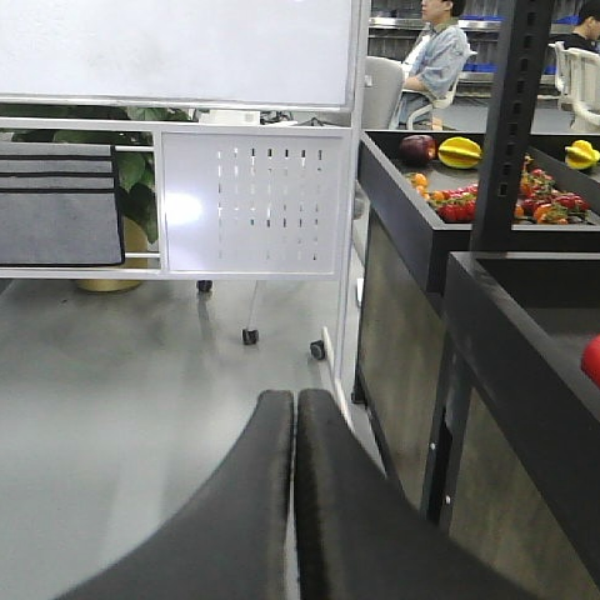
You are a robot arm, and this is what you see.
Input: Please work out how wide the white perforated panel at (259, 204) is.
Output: 428 millimeters
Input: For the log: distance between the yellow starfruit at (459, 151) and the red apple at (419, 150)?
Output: 94 millimeters
